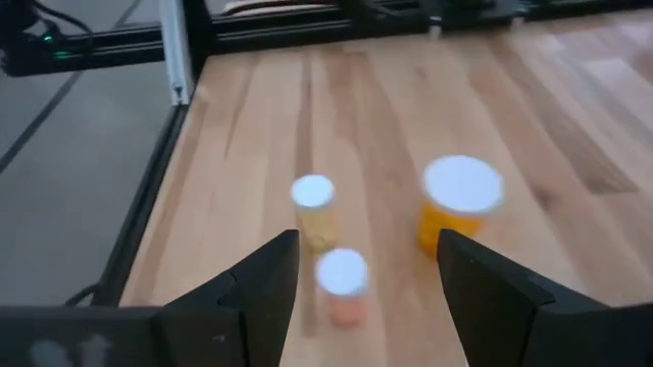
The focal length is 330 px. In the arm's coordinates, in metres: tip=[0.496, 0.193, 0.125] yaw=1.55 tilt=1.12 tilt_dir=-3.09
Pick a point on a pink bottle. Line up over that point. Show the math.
Pink bottle: pixel (342, 285)
Going straight down, the gripper lands at: (375, 354)
Offset right in the image ≈ -0.013 m
Offset up in the image ≈ 0.015 m
Image right, in the arm's axes = (cos(yaw), sin(yaw)) = (cos(1.55), sin(1.55)) = (0.021, 1.000)
Image up, in the arm's axes = (-sin(yaw), cos(yaw)) = (-1.000, 0.021)
Move = offset right × image right + offset up × image up = -0.013 × (0.021, 1.000) + 0.015 × (-1.000, 0.021) = (-0.015, -0.013) m
New position = tip + move = (0.496, 0.193) + (-0.015, -0.013) = (0.481, 0.180) m
Length of the move = √((-0.015)² + (-0.013)²) = 0.01985 m
Already lined up (within 0.02 m)? 0.01985 < 0.02, so yes
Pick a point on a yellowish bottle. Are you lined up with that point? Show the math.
Yellowish bottle: pixel (312, 208)
Going straight down, the gripper lands at: (375, 354)
Offset right in the image ≈ -0.030 m
Offset up in the image ≈ 0.065 m
Image right, in the arm's axes = (cos(yaw), sin(yaw)) = (cos(1.55), sin(1.55)) = (0.021, 1.000)
Image up, in the arm's axes = (-sin(yaw), cos(yaw)) = (-1.000, 0.021)
Move = offset right × image right + offset up × image up = -0.030 × (0.021, 1.000) + 0.065 × (-1.000, 0.021) = (-0.066, -0.029) m
New position = tip + move = (0.496, 0.193) + (-0.066, -0.029) = (0.430, 0.164) m
Length of the move = √((-0.066)² + (-0.029)²) = 0.072 m
Lined up (within 0.02 m)? 0.072 ≥ 0.02, so no
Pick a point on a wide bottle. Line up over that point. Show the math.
Wide bottle: pixel (458, 208)
Going straight down, the gripper lands at: (375, 354)
Offset right in the image ≈ 0.054 m
Offset up in the image ≈ 0.056 m
Image right, in the arm's axes = (cos(yaw), sin(yaw)) = (cos(1.55), sin(1.55)) = (0.021, 1.000)
Image up, in the arm's axes = (-sin(yaw), cos(yaw)) = (-1.000, 0.021)
Move = offset right × image right + offset up × image up = 0.054 × (0.021, 1.000) + 0.056 × (-1.000, 0.021) = (-0.055, 0.055) m
New position = tip + move = (0.496, 0.193) + (-0.055, 0.055) = (0.441, 0.248) m
Length of the move = √((-0.055)² + 0.055²) = 0.078 m
Already lined up (within 0.02 m)? 0.078 ≥ 0.02, so no
